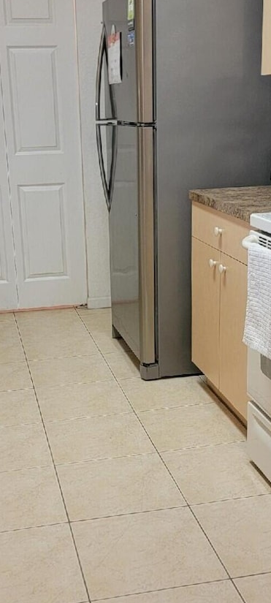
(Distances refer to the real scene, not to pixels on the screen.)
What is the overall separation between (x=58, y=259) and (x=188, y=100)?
5.87ft

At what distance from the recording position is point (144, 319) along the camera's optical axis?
329 centimetres

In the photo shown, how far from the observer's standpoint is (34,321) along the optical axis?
14.5ft

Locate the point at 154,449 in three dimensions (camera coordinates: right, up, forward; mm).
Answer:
(69, -543, 2690)

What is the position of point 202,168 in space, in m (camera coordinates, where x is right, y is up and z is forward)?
(0.29, 0.56, 3.16)

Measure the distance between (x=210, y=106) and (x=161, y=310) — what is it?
892mm

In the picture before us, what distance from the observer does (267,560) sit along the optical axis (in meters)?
2.01

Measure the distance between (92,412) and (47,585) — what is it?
1.14 metres

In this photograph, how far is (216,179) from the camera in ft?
10.5

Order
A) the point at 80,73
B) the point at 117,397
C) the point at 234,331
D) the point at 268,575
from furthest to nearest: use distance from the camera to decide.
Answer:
the point at 80,73
the point at 117,397
the point at 234,331
the point at 268,575

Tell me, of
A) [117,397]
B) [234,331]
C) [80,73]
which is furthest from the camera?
[80,73]

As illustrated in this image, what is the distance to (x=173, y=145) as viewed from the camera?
3106 mm

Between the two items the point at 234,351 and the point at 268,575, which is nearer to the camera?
the point at 268,575

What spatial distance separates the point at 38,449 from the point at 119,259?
49.5 inches

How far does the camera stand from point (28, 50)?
14.0 ft

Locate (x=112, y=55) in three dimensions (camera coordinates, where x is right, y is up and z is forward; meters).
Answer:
(-0.10, 1.12, 3.43)

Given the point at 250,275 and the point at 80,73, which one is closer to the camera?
the point at 250,275

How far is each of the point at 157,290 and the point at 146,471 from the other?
0.98 m

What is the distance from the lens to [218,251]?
281cm

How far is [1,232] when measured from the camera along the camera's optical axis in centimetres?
449

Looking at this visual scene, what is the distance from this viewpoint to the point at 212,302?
2.91 m

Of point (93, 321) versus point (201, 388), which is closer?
point (201, 388)

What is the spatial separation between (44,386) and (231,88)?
152cm
